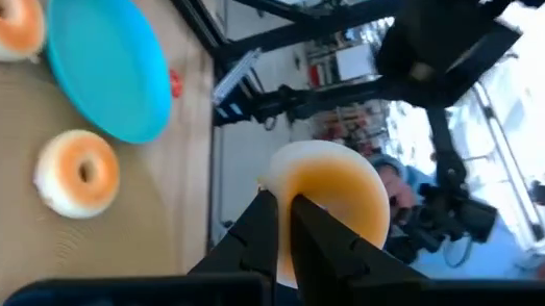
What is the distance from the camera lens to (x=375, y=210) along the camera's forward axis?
0.364 feet

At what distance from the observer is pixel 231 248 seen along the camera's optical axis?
6.8cm

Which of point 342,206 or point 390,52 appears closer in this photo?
point 342,206

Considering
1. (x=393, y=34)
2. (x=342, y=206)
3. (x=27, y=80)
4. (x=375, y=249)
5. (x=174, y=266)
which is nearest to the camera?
(x=375, y=249)

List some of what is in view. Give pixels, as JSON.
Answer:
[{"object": "orange-iced donut", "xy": [328, 203]}]

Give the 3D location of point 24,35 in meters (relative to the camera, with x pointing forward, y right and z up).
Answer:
(0.264, -0.204, 0.097)

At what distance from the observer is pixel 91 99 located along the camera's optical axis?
14.01 inches

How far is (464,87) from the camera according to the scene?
0.726 feet

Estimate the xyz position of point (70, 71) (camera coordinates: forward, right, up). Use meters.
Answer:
(0.334, -0.208, 0.084)

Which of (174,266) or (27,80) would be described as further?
(174,266)

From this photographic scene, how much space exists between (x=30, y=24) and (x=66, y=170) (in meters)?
0.126

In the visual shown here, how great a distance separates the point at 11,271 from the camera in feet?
0.810

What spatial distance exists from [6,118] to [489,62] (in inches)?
14.02

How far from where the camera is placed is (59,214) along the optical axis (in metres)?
0.295

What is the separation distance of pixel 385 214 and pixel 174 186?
0.415 metres

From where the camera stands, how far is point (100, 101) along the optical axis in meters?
0.369

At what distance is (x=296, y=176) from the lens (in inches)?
4.27

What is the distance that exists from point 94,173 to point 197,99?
1.067ft
